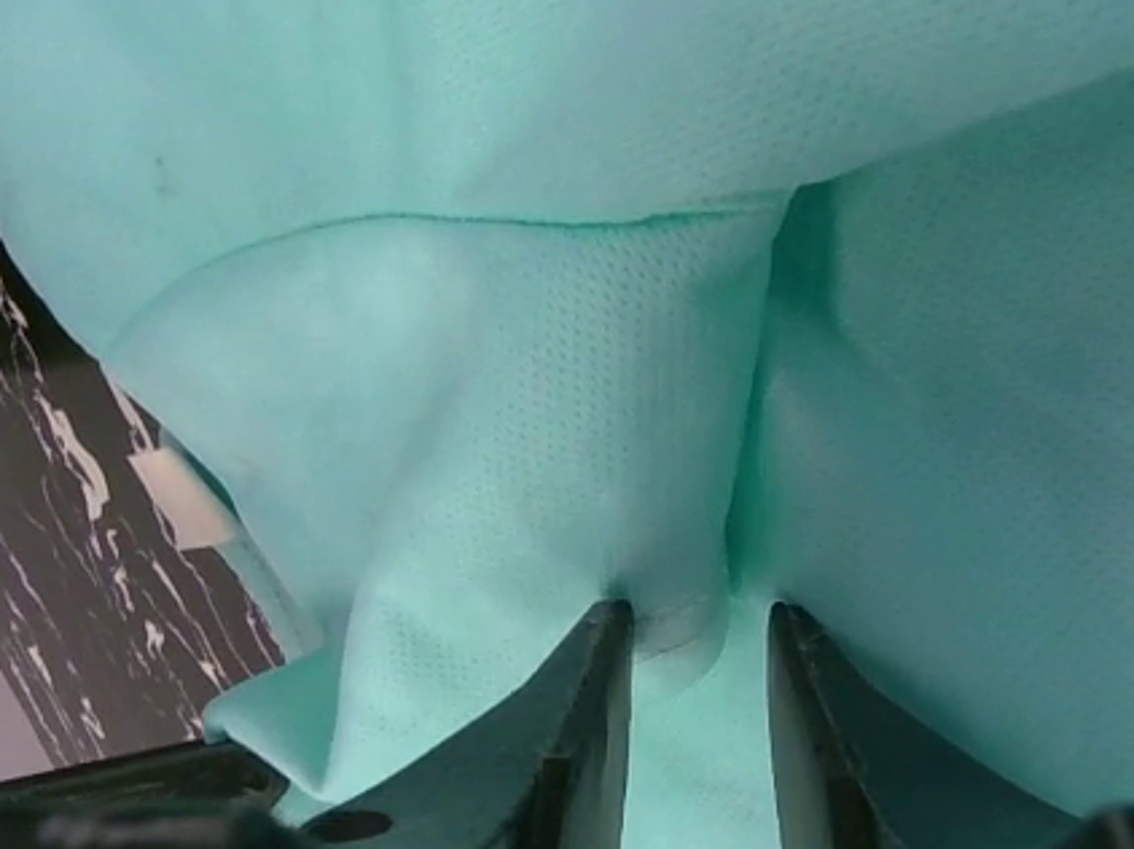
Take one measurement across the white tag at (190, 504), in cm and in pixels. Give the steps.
Physical size ≈ 2.5 cm
Edge pixels: (160, 449), (213, 546)
Size in the image = sqrt((213 - 160)^2 + (546 - 449)^2) = 111 px
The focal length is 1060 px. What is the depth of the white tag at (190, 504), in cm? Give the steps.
Depth = focal length * physical size / size in the image = 1060 * 2.5 / 111 = 23.9 cm
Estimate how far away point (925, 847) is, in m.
0.068
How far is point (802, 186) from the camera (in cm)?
12.5
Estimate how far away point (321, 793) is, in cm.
18.2
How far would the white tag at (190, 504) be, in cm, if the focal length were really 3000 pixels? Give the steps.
Depth = focal length * physical size / size in the image = 3000 * 2.5 / 111 = 67.6 cm
